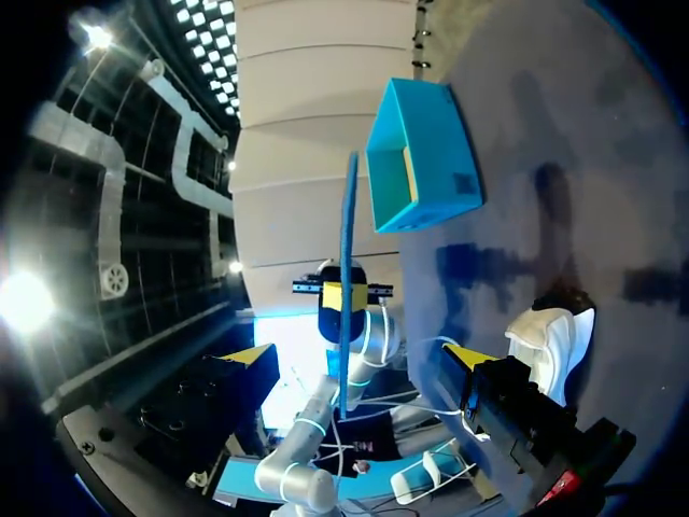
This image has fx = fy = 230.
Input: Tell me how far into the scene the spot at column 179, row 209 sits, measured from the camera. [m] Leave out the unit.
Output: 3.23
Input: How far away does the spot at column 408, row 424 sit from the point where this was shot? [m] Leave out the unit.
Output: 1.24
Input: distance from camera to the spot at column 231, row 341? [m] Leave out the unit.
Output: 4.56
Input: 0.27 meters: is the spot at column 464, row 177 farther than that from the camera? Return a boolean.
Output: True
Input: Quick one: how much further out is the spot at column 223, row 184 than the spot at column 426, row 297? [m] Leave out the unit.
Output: 3.73
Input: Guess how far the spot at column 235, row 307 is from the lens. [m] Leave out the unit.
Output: 4.93
